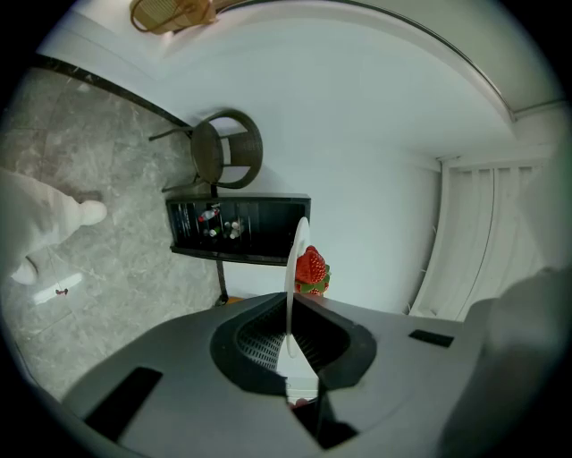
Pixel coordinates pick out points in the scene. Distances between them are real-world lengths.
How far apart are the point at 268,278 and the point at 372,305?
1.47 metres

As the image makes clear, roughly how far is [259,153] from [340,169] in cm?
77.6

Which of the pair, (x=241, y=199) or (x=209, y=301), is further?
(x=209, y=301)

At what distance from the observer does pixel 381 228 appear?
1302mm

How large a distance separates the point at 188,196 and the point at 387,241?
2020 millimetres

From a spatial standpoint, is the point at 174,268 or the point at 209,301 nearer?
the point at 174,268

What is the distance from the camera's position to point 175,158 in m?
0.87

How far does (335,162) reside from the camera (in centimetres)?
119.2

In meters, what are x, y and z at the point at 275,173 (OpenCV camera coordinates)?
(-0.110, -0.534, 1.273)

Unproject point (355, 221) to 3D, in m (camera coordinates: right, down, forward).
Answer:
(0.710, -0.069, 1.313)

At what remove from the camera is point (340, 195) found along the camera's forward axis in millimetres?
1268

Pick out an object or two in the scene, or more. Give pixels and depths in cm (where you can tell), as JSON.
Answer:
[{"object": "fridge", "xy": [237, 227], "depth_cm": 105.0}, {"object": "strawberry", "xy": [310, 267]}]

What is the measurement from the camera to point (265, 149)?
3.977 feet

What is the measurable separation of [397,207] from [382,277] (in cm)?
87.7

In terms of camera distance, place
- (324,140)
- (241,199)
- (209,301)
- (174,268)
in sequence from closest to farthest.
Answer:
1. (241,199)
2. (174,268)
3. (324,140)
4. (209,301)

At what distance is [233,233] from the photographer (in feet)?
3.34

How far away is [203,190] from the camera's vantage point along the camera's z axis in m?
1.27

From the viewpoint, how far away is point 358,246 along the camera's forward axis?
53.85 inches
